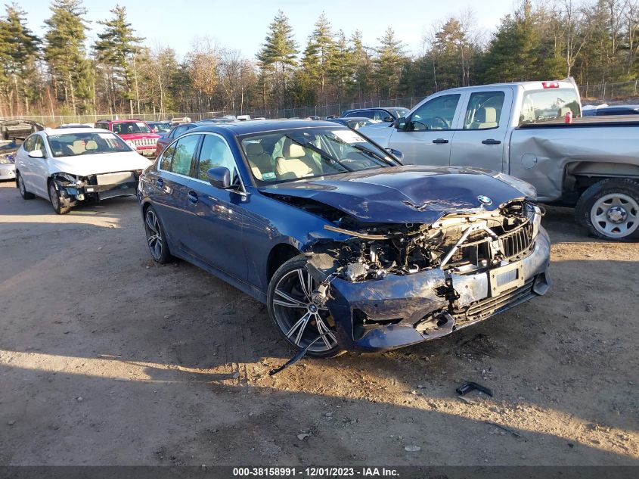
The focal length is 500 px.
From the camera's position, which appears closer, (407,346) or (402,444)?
(402,444)

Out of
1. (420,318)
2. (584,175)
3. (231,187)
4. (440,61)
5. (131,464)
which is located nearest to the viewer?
(131,464)

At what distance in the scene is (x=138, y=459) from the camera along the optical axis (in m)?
2.96

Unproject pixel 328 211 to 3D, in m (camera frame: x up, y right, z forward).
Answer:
(0.22, 0.07, 3.90)

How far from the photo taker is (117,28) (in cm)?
6266

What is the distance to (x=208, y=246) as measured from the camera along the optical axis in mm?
5207

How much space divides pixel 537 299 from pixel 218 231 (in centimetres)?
316

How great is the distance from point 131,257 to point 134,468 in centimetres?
487

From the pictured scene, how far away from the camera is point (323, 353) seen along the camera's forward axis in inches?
148

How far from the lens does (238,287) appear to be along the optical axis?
4797 mm

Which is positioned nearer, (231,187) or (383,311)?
(383,311)

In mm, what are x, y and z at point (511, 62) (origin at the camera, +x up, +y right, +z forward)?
(16001, 17369, 45562)

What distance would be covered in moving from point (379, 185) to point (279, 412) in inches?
73.5

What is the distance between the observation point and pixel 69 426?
333cm

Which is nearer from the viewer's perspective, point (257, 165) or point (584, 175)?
point (257, 165)

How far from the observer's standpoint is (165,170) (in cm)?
632

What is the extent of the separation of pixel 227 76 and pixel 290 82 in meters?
12.9

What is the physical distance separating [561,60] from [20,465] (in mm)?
51390

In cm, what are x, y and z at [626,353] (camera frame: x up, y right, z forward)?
(-86, 233, 382)

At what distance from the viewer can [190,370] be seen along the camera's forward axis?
157 inches

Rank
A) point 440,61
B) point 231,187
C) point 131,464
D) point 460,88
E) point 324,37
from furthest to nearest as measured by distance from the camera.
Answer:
point 324,37
point 440,61
point 460,88
point 231,187
point 131,464

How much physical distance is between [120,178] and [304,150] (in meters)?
7.07

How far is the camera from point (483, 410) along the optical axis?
3225 mm
